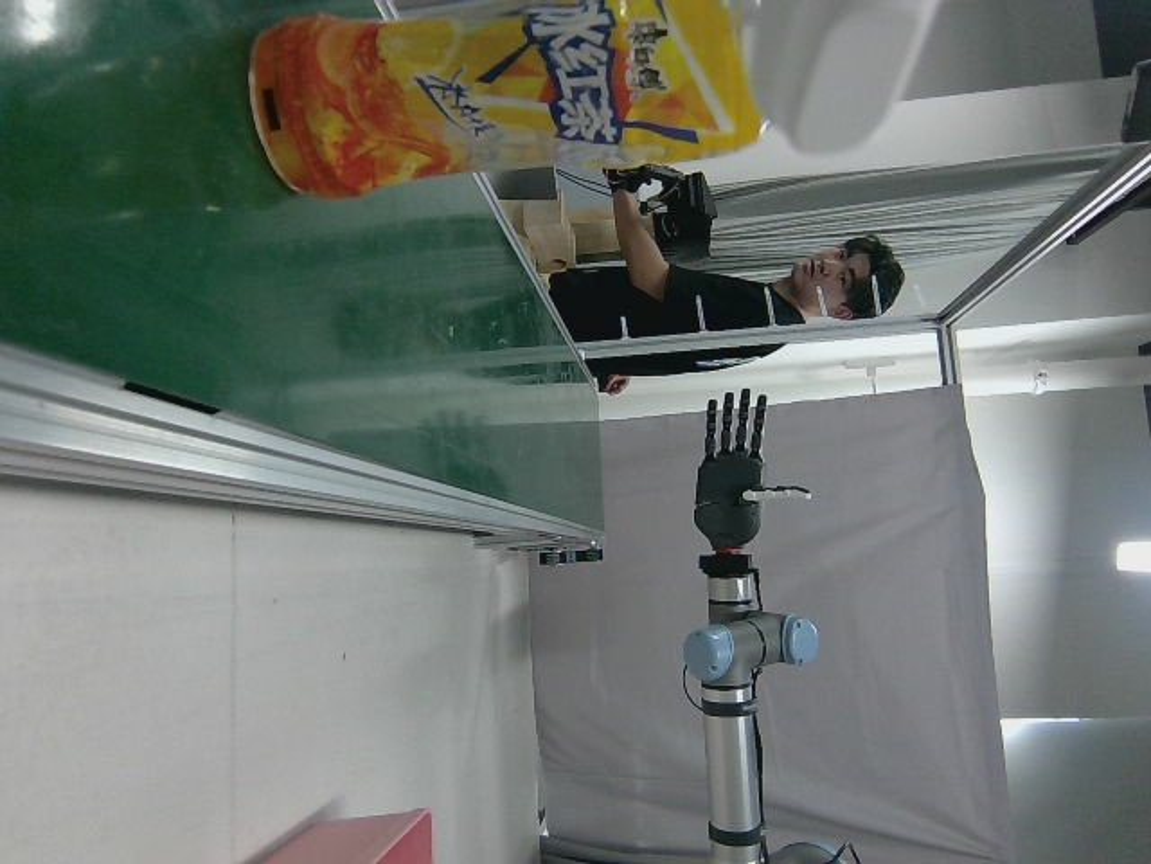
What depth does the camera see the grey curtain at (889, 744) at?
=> Roughly 65.8 inches.
